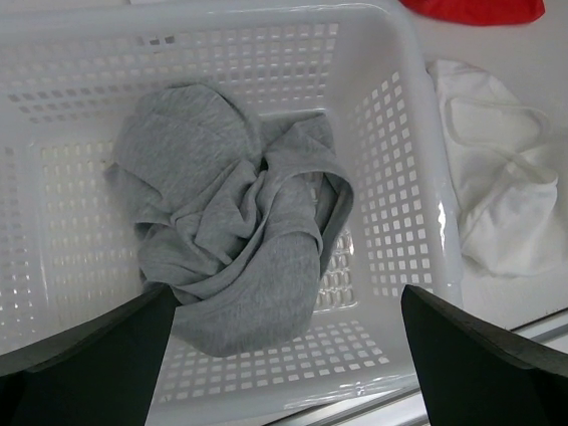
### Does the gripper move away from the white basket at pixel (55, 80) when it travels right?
yep

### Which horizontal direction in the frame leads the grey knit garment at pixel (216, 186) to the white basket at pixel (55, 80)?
left

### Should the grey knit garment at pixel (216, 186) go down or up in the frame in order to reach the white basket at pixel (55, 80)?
up

